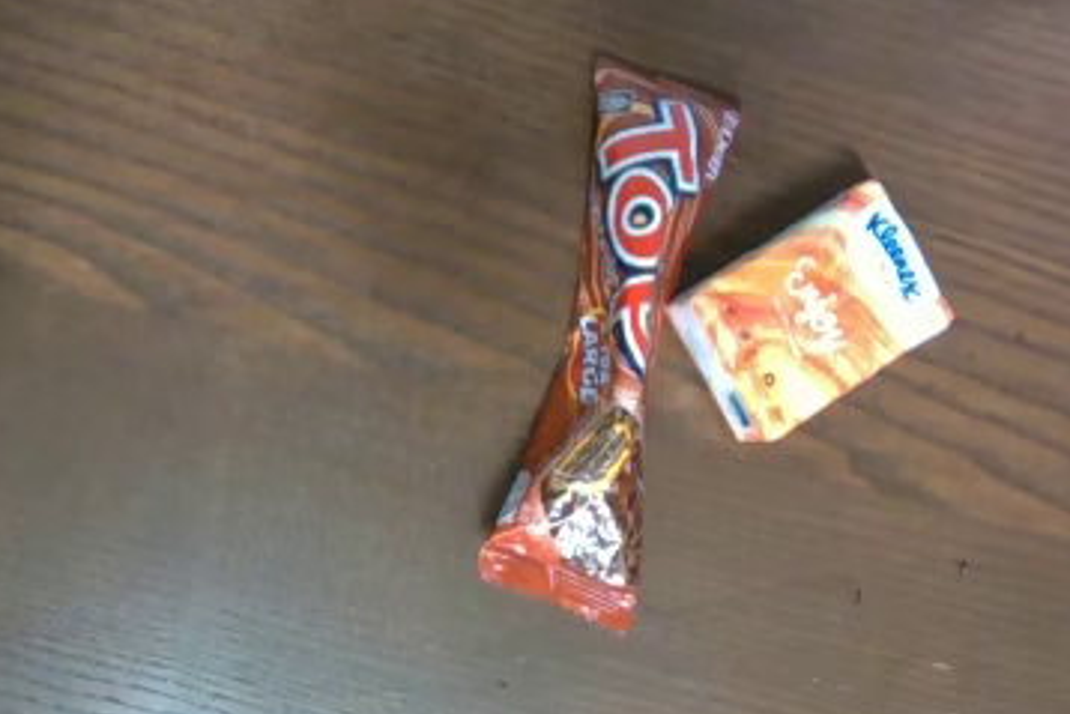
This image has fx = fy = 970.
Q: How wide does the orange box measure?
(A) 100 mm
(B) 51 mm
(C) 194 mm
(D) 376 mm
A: B
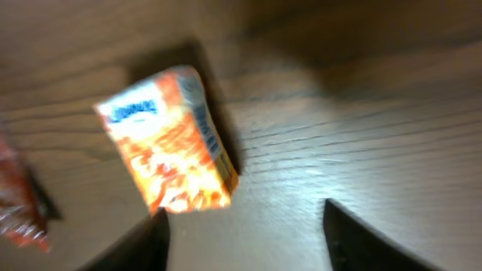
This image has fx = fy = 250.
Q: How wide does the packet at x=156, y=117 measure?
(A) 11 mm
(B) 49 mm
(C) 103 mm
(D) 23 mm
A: B
